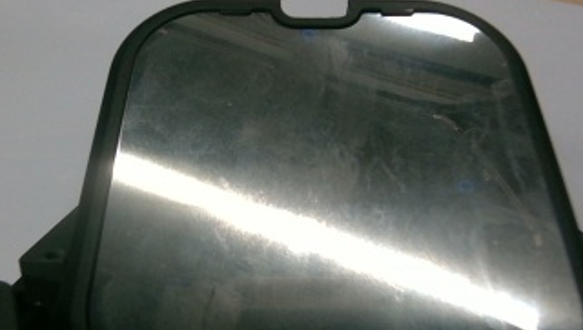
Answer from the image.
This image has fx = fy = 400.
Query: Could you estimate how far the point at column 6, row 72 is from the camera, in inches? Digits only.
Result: 8.1
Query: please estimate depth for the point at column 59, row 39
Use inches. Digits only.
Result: 8.6
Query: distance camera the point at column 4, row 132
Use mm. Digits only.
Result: 184
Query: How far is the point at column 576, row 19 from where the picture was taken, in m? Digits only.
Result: 0.219
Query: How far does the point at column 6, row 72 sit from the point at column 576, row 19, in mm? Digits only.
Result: 304
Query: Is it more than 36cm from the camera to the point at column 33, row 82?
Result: no
